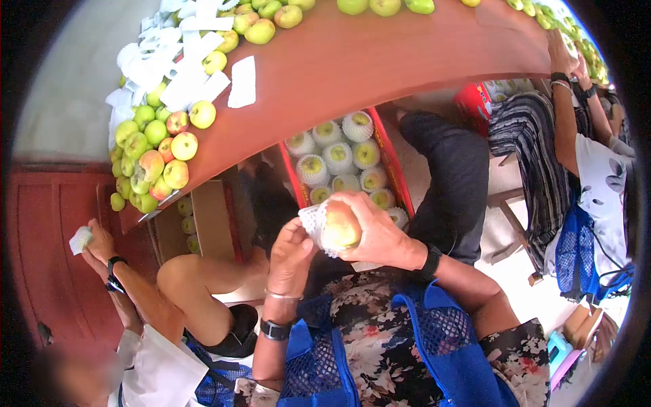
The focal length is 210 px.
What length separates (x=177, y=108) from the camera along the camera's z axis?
37.0 cm

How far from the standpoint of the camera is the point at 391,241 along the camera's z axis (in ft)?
0.89

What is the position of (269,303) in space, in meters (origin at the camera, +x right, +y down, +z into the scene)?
(-0.080, 0.140, 0.283)

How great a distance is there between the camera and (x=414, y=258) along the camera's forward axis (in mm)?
266

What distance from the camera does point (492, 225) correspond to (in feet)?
2.01

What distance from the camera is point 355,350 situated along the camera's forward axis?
198 millimetres

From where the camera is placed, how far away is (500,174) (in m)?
0.58

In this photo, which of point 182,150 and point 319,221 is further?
point 182,150

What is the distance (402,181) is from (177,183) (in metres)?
0.52

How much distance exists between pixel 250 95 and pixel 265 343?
18.04 inches

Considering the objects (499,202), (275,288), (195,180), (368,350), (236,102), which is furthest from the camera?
(499,202)

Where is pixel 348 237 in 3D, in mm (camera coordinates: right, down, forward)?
(35, 38, 292)

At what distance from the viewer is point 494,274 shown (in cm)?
62.6

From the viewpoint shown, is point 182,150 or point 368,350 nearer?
point 368,350

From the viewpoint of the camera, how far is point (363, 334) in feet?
0.74

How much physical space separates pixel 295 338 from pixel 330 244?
15.4 centimetres

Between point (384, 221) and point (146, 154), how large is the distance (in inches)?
19.17

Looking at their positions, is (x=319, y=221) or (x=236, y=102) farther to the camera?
(x=236, y=102)

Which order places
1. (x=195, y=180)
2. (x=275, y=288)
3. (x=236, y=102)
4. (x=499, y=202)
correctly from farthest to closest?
1. (x=499, y=202)
2. (x=195, y=180)
3. (x=236, y=102)
4. (x=275, y=288)

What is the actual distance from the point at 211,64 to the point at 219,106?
0.11 metres

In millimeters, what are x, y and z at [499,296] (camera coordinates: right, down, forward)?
(282, 137, 221)

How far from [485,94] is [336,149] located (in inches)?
19.91

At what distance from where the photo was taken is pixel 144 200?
1.250ft
